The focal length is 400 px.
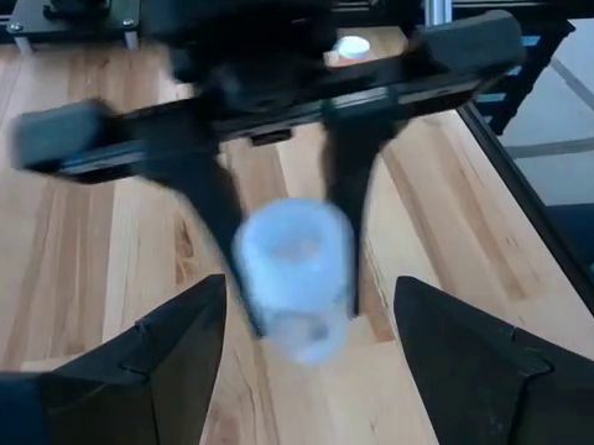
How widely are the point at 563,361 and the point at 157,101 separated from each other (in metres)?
0.388

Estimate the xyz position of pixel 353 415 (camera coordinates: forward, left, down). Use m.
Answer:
(0.230, -0.032, 0.111)

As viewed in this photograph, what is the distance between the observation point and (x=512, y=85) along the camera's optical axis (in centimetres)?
59.6

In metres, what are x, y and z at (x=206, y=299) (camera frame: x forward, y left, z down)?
(0.086, 0.020, 0.017)

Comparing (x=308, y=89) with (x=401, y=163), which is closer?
(x=308, y=89)

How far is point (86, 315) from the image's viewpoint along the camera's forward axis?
250 mm

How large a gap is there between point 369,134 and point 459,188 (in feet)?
0.703

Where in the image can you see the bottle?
(295, 278)

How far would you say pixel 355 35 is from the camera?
0.480m

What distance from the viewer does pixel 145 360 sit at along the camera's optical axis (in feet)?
0.199

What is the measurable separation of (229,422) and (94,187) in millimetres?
208

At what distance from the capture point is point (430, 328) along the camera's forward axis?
3.45 inches

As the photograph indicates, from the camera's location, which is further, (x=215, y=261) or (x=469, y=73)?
(x=215, y=261)

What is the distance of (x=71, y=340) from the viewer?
240mm

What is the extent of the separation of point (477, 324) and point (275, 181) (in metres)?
0.266

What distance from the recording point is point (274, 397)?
231mm

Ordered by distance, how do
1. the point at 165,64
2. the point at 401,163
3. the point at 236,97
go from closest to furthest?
the point at 236,97 → the point at 401,163 → the point at 165,64

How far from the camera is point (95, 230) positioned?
0.946ft
